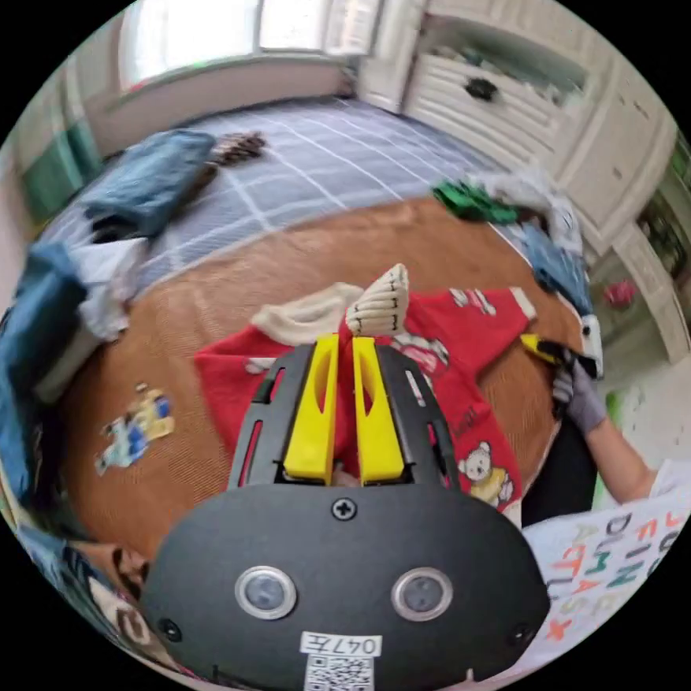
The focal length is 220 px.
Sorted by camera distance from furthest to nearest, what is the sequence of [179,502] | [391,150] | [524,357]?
[391,150]
[524,357]
[179,502]

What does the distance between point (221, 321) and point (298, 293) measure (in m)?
0.165

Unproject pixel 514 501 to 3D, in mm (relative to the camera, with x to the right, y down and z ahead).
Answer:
(346, 324, 307)

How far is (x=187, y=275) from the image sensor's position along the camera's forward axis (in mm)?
415

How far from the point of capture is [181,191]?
0.454m

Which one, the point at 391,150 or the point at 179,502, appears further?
the point at 391,150

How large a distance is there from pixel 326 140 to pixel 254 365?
49.16 inches

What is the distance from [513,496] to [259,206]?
37.92 inches

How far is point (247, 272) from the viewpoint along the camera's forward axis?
0.446 metres

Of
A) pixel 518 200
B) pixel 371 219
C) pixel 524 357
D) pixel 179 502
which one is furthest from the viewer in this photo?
pixel 518 200

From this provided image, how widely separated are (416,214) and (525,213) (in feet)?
2.480

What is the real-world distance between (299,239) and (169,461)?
1.789ft

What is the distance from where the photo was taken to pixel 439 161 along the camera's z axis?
974mm

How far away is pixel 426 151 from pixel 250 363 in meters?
1.567

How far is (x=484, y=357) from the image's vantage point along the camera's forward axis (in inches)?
16.84

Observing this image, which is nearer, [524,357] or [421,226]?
[524,357]

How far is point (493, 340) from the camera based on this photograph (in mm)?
455

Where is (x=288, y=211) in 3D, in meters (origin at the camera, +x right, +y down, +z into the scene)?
(-0.164, -0.382, 0.555)

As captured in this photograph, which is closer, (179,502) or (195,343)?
(179,502)

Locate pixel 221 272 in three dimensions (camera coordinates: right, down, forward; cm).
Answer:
(-27.9, -16.1, 43.4)

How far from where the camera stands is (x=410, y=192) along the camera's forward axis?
71.4 cm

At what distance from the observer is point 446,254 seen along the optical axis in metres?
0.582

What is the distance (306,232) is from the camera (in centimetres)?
52.6
